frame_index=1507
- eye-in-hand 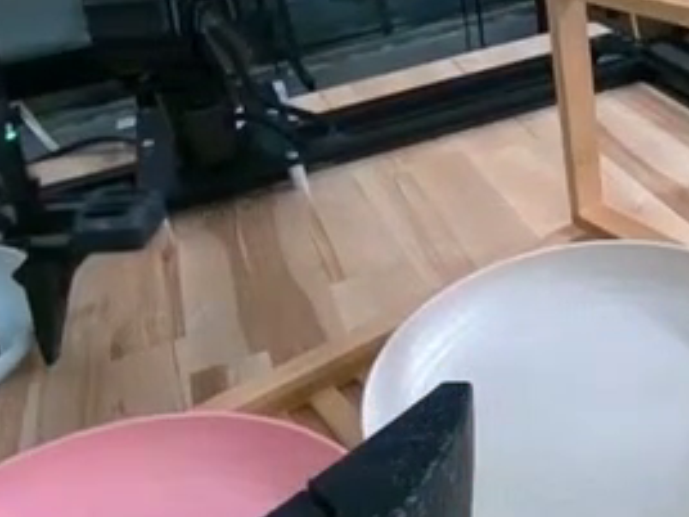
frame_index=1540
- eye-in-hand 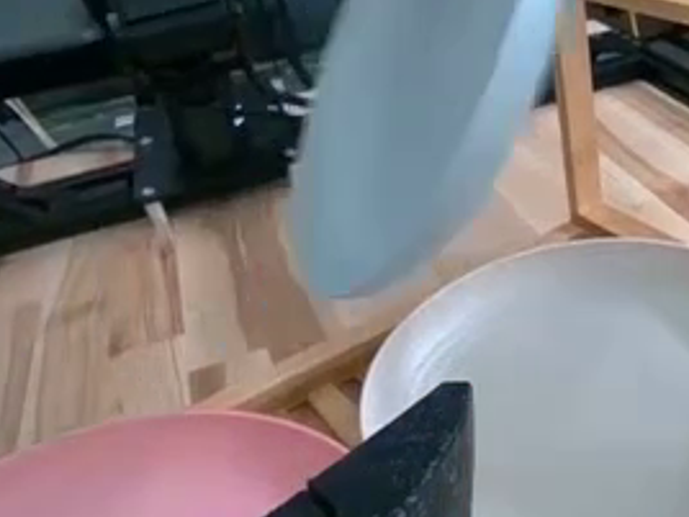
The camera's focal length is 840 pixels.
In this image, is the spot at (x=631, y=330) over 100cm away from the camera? No.
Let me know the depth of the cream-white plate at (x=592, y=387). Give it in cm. 37.8cm.
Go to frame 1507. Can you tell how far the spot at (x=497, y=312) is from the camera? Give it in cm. 41.4cm.
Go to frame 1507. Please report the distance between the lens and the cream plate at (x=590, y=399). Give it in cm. 37.4cm.
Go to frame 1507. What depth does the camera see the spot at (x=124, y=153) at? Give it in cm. 77.2cm.
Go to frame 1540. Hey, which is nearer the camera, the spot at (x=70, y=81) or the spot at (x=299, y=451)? The spot at (x=299, y=451).
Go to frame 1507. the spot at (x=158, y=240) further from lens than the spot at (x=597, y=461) Yes.
